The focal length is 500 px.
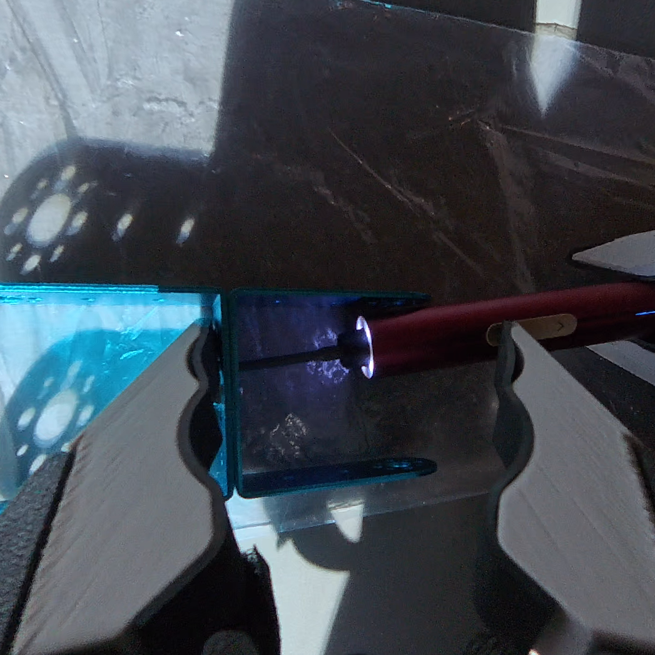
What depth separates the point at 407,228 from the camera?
0.592ft

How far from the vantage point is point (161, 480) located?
3.22 inches

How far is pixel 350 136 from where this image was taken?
177 millimetres

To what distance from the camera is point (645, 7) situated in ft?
0.74

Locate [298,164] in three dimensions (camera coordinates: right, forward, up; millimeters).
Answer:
(-8, 171, 52)

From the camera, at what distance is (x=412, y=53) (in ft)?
0.61

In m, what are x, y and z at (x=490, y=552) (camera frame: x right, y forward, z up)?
(0.024, 0.069, -0.033)

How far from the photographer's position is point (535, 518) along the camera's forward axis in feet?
0.23

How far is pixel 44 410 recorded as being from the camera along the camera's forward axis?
0.14 m

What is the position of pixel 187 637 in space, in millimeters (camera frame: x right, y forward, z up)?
(-18, 66, -42)

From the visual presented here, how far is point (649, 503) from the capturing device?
72 millimetres

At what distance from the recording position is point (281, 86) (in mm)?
172
